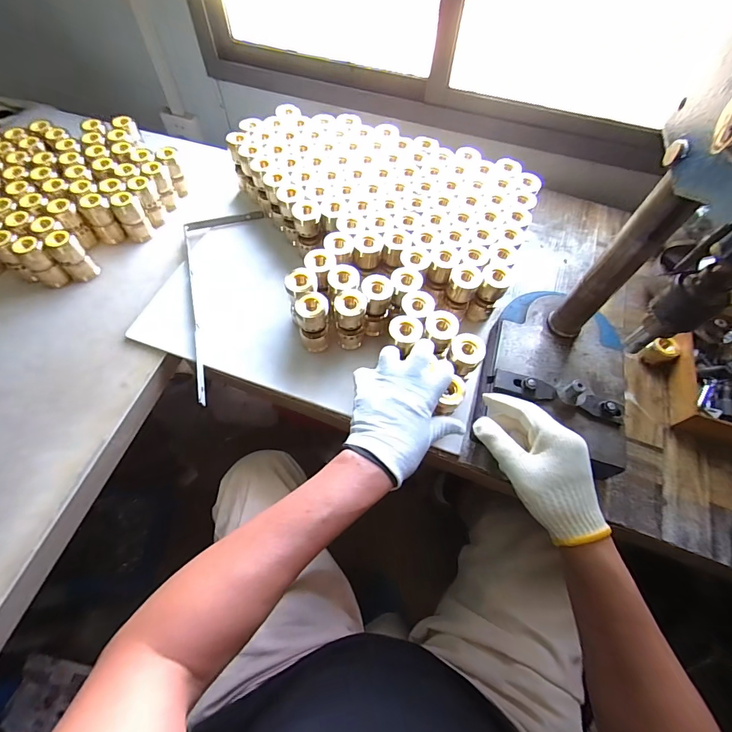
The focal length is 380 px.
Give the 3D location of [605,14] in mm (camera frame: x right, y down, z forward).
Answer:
(382, -562, 610)

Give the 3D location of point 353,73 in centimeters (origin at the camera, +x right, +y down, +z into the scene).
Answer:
(-2.5, -55.7, 72.7)

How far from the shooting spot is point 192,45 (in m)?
0.802

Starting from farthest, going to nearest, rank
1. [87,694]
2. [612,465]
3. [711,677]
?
[711,677] > [612,465] > [87,694]

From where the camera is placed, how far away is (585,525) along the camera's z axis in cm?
36.2

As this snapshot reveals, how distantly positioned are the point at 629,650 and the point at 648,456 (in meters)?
0.267

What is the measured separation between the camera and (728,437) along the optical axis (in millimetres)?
501

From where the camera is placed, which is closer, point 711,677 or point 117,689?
point 117,689

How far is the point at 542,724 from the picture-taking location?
461mm

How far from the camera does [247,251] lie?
0.647 meters

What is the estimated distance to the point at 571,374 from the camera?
50.7 centimetres

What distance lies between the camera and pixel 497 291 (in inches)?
21.30

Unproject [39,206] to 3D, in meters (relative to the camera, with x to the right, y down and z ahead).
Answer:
(-0.505, -0.248, 0.591)

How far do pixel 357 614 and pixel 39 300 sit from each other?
0.693 metres

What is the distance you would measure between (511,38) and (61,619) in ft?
5.422

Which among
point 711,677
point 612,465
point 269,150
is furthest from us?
point 711,677

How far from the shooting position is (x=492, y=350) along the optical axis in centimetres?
55.0

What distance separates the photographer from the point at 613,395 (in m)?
0.495

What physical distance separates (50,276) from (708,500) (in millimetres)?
988

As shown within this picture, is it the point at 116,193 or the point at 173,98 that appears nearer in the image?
the point at 116,193

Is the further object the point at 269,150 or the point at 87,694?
the point at 269,150

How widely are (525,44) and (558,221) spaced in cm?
35.6

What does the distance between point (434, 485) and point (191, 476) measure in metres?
0.755
